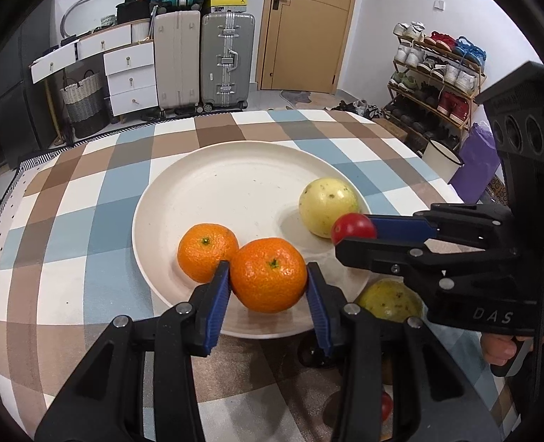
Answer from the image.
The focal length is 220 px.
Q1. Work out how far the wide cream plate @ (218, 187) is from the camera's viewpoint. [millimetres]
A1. approx. 209 millimetres

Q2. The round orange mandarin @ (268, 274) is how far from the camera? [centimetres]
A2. approx. 10 centimetres

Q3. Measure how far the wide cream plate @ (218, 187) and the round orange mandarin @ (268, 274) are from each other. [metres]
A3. approx. 0.13 metres

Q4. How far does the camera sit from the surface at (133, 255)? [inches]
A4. approx. 6 inches

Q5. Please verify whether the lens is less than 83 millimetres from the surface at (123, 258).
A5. no

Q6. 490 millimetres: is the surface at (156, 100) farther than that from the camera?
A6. yes

